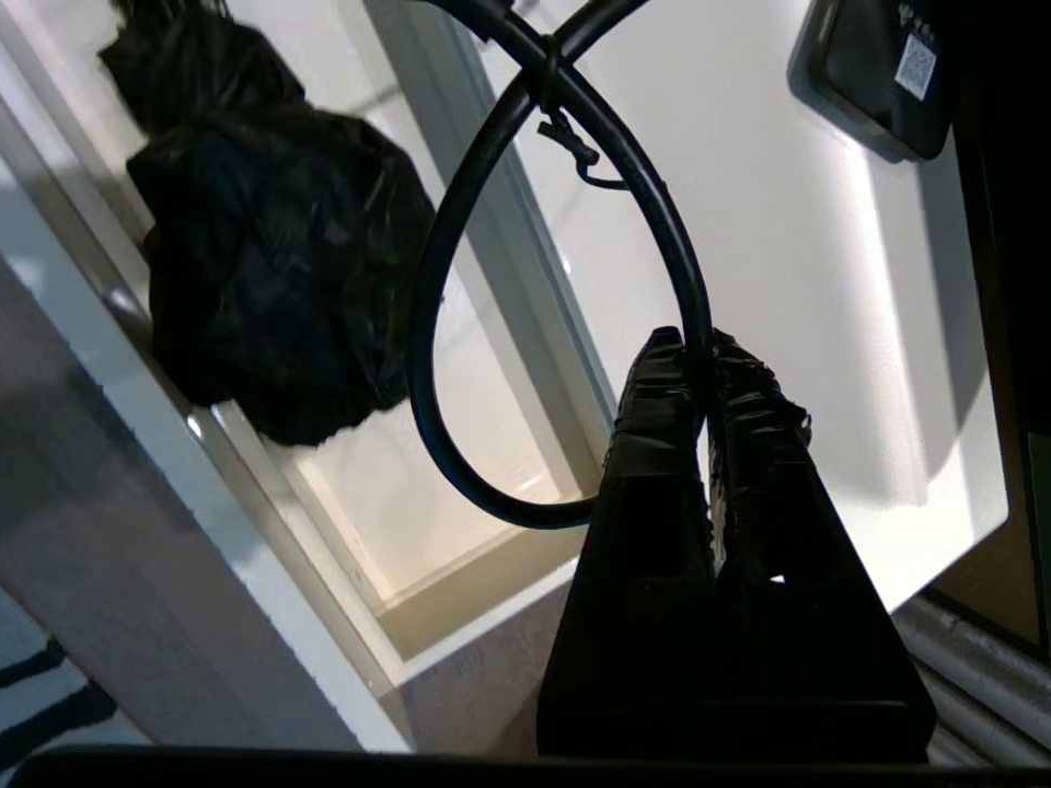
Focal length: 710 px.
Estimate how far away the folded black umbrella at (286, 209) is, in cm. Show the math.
True span: about 13.2 cm
Edge pixels: (148, 235), (422, 185)
Span in pixels = sqrt((422 - 148)^2 + (235 - 185)^2) = 279 px
Distance = focal length * true span / span in pixels = 710 * 13.2 / 279 = 33.6 cm
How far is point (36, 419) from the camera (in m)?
0.61
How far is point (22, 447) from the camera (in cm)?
61.1
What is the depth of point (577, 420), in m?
0.52
